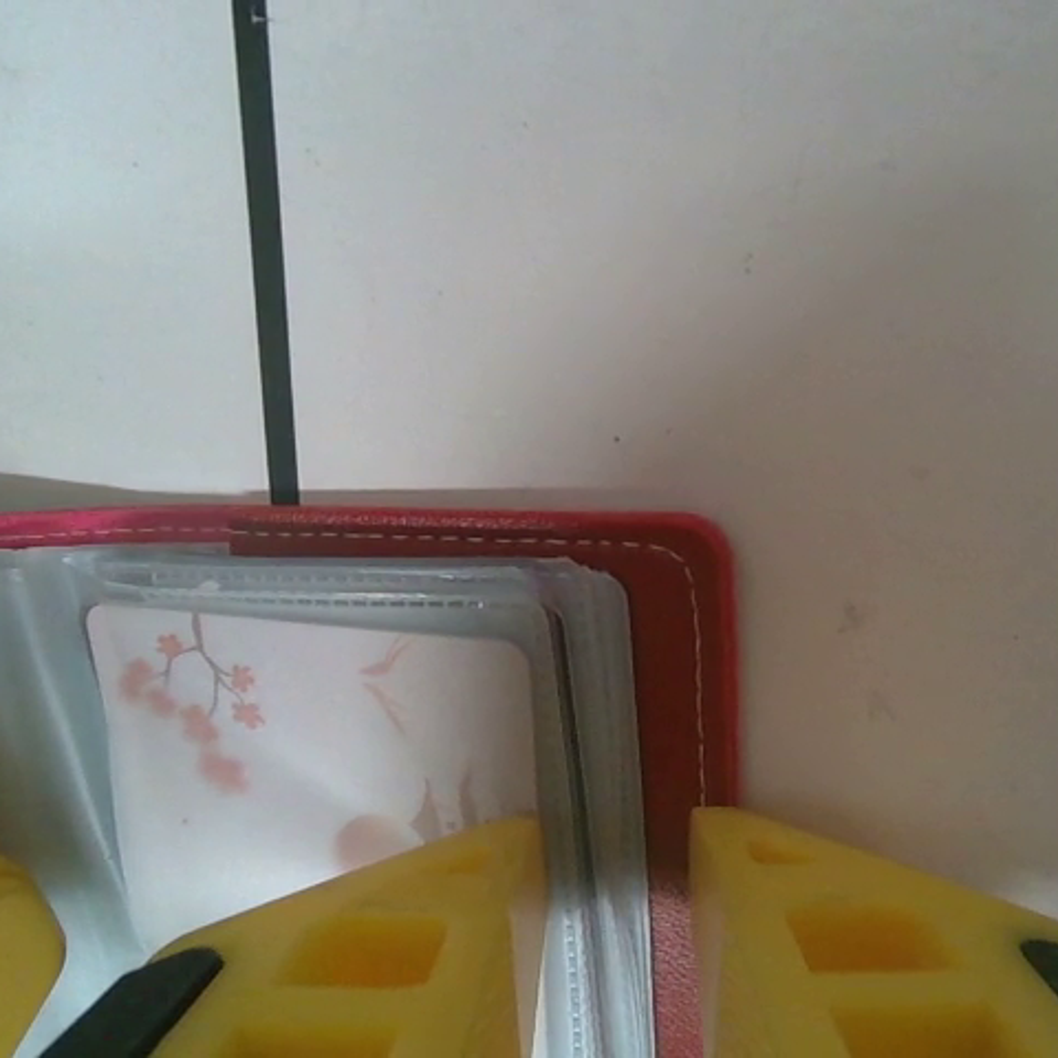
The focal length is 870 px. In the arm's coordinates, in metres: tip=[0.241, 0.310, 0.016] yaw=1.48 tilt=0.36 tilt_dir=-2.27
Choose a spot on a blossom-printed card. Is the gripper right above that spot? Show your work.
Blossom-printed card: pixel (292, 754)
Going straight down, the gripper lands at: (617, 856)
Gap right in the picture ≈ -0.037 m
Gap up in the picture ≈ 0.009 m
Picture right, in the arm's axes = (cos(yaw), sin(yaw)) = (cos(1.48), sin(1.48)) = (0.091, 0.996)
Picture up, in the arm's axes = (-sin(yaw), cos(yaw)) = (-0.996, 0.091)
Move = gap right × picture right + gap up × picture up = -0.037 × (0.091, 0.996) + 0.009 × (-0.996, 0.091) = (-0.012, -0.036) m
Target = tip + move = (0.241, 0.310) + (-0.012, -0.036) = (0.229, 0.274) m
Distance to move = √((-0.012)² + (-0.036)²) = 0.038 m
Lined up (within 0.02 m)? 0.038 ≥ 0.02, so no
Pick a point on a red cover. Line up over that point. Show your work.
Red cover: pixel (673, 567)
Going straight down, the gripper lands at: (617, 856)
Gap right in the picture ≈ 0.005 m
Gap up in the picture ≈ 0.032 m
Picture right, in the arm's axes = (cos(yaw), sin(yaw)) = (cos(1.48), sin(1.48)) = (0.091, 0.996)
Picture up, in the arm's axes = (-sin(yaw), cos(yaw)) = (-0.996, 0.091)
Move = gap right × picture right + gap up × picture up = 0.005 × (0.091, 0.996) + 0.032 × (-0.996, 0.091) = (-0.031, 0.008) m
Target = tip + move = (0.241, 0.310) + (-0.031, 0.008) = (0.210, 0.318) m
Distance to move = √((-0.031)² + 0.008²) = 0.032 m
Already lined up (within 0.02 m)? 0.032 ≥ 0.02, so no
